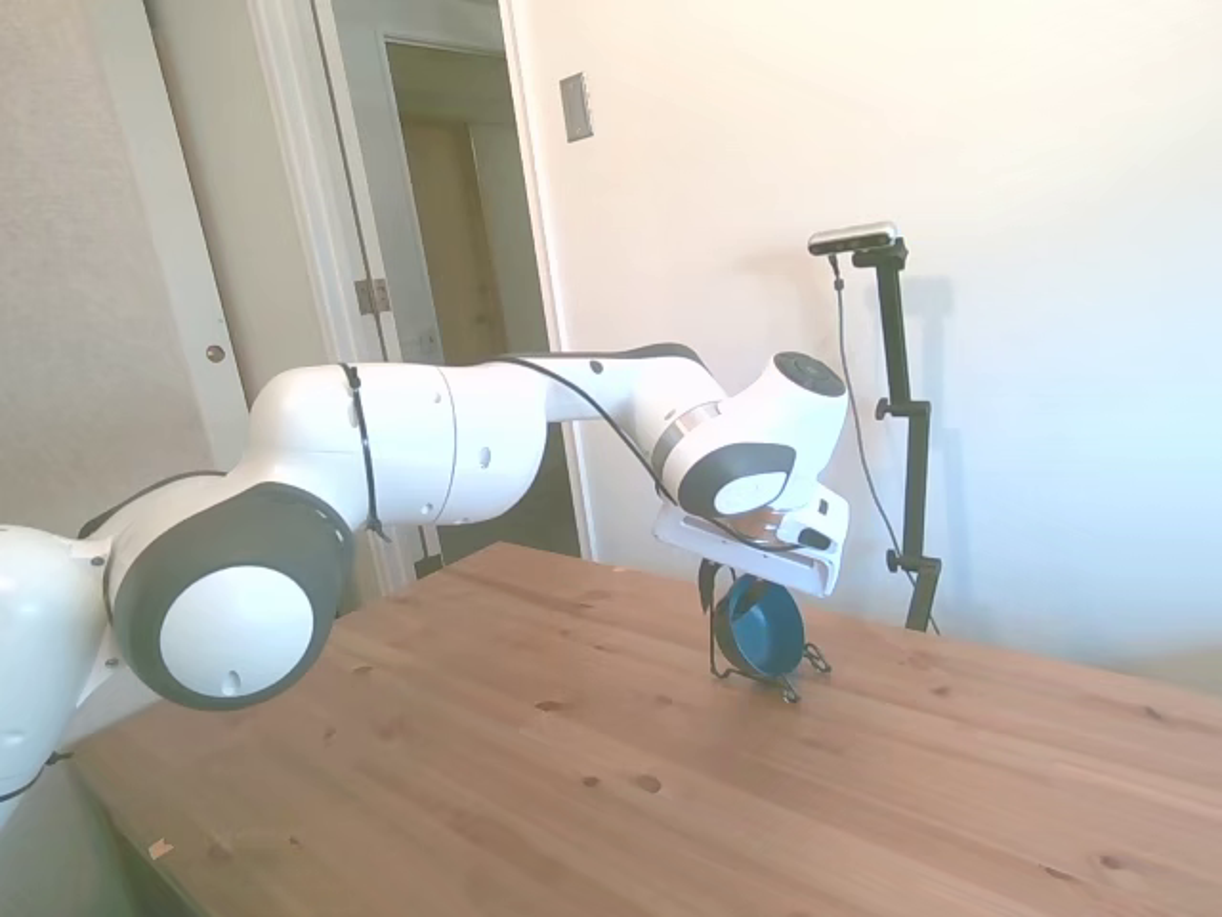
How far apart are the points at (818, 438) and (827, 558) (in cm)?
14.9
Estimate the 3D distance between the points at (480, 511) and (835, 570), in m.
0.40
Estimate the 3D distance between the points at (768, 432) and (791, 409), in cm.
2.7
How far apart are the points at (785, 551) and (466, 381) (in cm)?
41.1
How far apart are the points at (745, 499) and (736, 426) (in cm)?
6.5
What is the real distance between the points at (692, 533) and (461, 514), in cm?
35.2
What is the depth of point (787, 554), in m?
0.76
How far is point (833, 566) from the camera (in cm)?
73.8
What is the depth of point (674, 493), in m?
0.63
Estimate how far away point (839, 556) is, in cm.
73.4
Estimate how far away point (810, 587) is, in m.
0.78
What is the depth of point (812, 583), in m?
0.77
